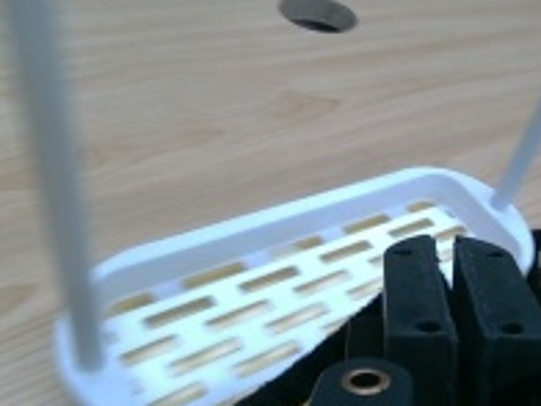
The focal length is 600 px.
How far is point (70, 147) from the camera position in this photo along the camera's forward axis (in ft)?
0.361

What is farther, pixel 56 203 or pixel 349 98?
pixel 349 98

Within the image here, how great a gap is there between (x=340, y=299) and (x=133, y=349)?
0.220 ft

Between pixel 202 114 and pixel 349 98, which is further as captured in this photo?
pixel 349 98

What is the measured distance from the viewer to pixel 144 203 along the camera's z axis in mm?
247

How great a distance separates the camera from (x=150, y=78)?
313 mm

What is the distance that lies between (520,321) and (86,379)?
0.120 meters

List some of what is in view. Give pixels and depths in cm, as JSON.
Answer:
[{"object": "rack", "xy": [282, 310], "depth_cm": 19.7}]

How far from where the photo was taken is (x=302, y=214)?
0.697ft

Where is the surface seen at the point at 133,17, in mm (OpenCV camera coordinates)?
(-71, -100, 355)

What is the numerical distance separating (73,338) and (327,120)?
185 millimetres

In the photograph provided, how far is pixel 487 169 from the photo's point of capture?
287 millimetres

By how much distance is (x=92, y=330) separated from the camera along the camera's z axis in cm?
14.9

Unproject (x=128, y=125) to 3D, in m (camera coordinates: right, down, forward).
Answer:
(-0.060, -0.033, 0.283)

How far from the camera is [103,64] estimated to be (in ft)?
1.041

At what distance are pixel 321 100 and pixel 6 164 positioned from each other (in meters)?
0.146

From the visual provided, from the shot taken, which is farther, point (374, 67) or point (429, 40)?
point (429, 40)

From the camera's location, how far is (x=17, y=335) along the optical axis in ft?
0.651
